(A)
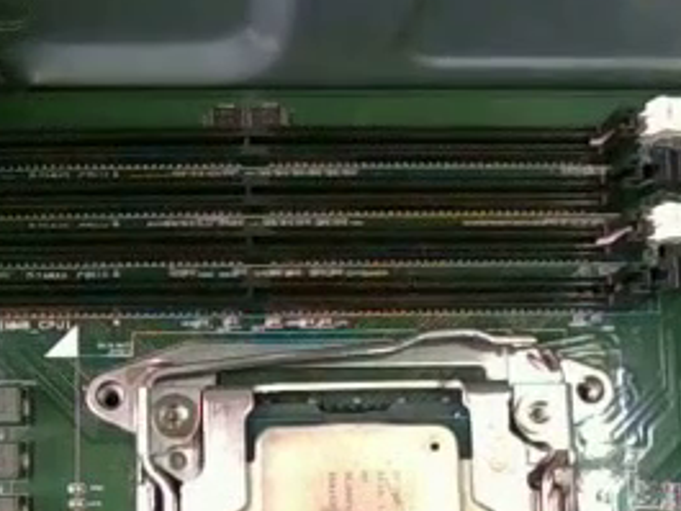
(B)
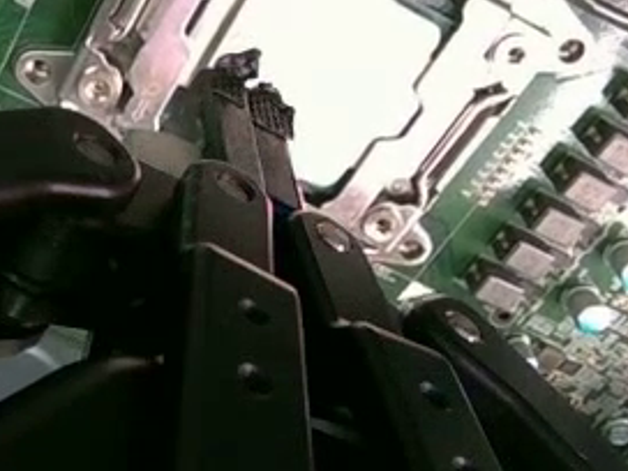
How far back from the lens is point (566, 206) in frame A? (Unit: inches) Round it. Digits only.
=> 8
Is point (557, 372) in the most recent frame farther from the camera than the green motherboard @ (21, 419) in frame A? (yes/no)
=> yes
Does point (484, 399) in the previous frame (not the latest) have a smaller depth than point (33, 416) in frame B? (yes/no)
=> no
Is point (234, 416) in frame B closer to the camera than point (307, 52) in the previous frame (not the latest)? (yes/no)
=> yes
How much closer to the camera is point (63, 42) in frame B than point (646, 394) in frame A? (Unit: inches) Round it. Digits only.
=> 1
